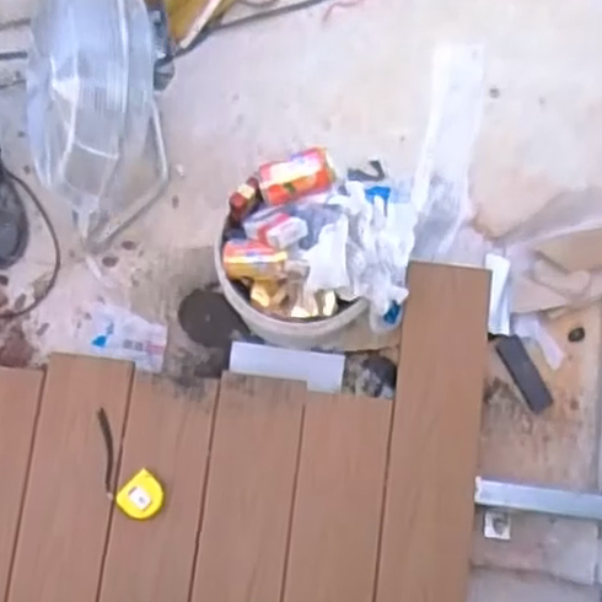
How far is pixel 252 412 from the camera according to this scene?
139.1cm

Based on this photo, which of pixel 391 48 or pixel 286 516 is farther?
pixel 391 48

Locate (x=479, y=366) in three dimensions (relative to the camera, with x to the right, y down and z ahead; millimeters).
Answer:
(284, 106, 1413)

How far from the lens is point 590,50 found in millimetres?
1670

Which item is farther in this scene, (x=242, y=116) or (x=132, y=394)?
(x=242, y=116)

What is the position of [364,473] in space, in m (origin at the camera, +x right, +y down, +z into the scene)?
(0.099, 0.270, 1.368)

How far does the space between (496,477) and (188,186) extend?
74.9 cm

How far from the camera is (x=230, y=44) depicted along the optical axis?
168.5cm

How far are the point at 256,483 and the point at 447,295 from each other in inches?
16.85

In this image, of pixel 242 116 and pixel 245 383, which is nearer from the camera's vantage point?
pixel 245 383

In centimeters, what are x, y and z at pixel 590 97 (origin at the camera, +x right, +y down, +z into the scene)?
(51.9, -36.2, 165.2)

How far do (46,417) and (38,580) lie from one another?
0.254 meters

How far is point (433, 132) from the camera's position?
1.631 meters

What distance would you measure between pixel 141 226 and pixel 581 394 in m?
0.826

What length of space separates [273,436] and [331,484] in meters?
0.118

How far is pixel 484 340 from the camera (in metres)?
1.417

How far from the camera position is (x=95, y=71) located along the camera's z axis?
1289mm

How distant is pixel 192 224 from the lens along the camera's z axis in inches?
63.37

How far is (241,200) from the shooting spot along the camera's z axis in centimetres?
136.5

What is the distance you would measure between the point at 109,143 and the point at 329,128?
1.577 feet

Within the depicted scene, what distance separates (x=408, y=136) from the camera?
1.636 m
